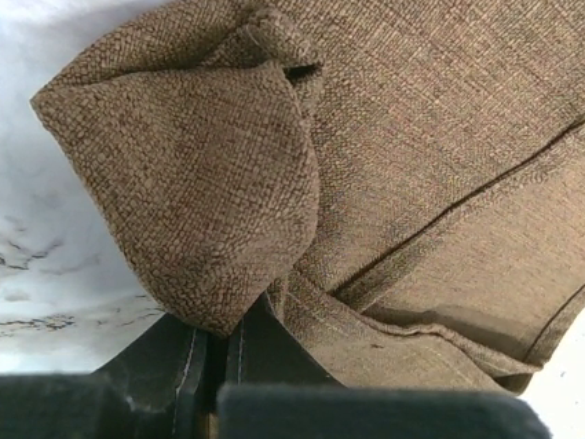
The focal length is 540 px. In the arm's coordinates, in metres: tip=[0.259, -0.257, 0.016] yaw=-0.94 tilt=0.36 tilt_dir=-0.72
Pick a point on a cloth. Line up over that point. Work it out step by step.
Cloth: pixel (421, 141)
Spot straight below the gripper: (223, 274)
Error right in the picture ~ 0.052 m
Error up in the picture ~ 0.036 m
Picture right, in the arm's axes = (cos(yaw), sin(yaw)) = (cos(-0.94), sin(-0.94)) = (0.590, -0.808)
Picture up, in the arm's axes = (-sin(yaw), cos(yaw)) = (0.808, 0.590)
Move = error right * picture right + error up * picture up = 0.052 * (0.590, -0.808) + 0.036 * (0.808, 0.590) = (0.060, -0.021) m
Target = tip + move = (0.259, -0.257) + (0.060, -0.021) = (0.319, -0.278) m
Distance to move = sqrt(0.060**2 + (-0.021)**2) = 0.064 m
Already lined up (within 0.02 m)? 0.064 >= 0.02, so no
